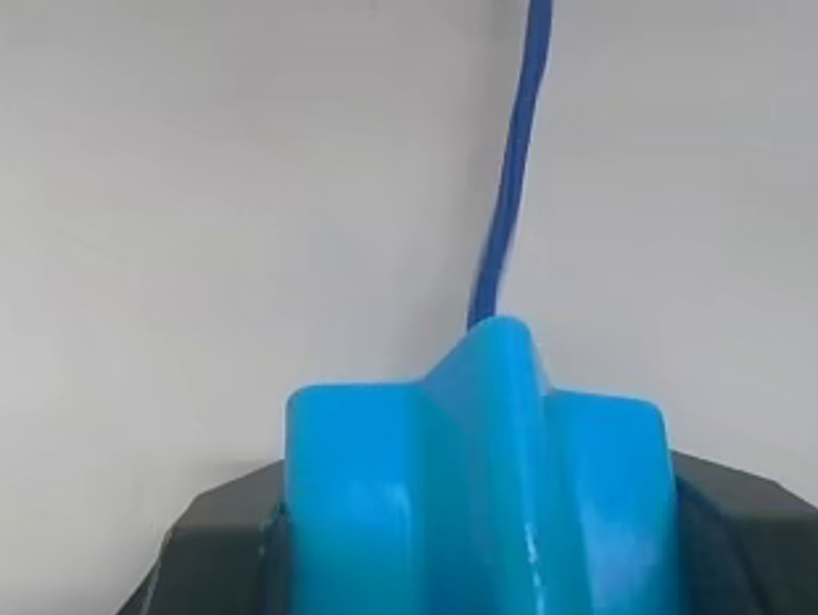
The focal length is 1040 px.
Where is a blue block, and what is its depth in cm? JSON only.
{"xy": [484, 579], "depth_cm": 7.1}
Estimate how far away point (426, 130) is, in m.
0.123
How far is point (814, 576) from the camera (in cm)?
7.0
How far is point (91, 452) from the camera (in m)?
0.105
